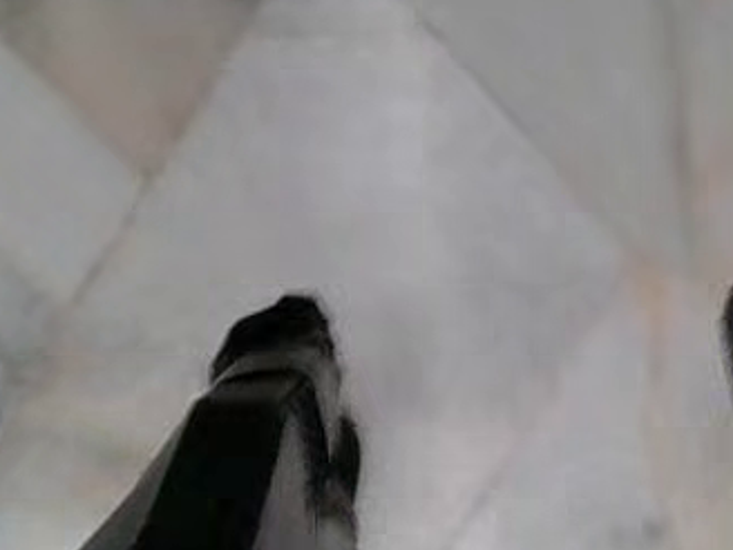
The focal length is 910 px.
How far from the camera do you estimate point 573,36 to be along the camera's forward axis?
0.625 metres

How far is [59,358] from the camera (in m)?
0.644

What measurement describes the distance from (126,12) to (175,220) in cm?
14.6

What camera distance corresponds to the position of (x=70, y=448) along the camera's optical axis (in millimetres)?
644

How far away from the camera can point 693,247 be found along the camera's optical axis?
0.624 m

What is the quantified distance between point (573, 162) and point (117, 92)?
0.319m

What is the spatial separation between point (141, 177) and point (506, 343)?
0.912 ft

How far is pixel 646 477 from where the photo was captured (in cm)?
62.9

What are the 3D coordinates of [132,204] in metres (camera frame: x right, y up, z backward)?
(-0.160, 0.048, -0.639)

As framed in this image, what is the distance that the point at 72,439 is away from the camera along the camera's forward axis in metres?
0.644

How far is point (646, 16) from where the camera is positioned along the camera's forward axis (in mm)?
622

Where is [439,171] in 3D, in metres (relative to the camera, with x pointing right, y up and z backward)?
(0.051, 0.072, -0.631)

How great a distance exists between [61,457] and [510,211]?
0.359 meters

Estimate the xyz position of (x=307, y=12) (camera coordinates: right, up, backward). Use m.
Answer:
(-0.040, 0.180, -0.633)

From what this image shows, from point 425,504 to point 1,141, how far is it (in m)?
0.389

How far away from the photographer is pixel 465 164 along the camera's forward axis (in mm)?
630

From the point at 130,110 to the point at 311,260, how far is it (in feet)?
0.529

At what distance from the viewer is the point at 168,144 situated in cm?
63.8
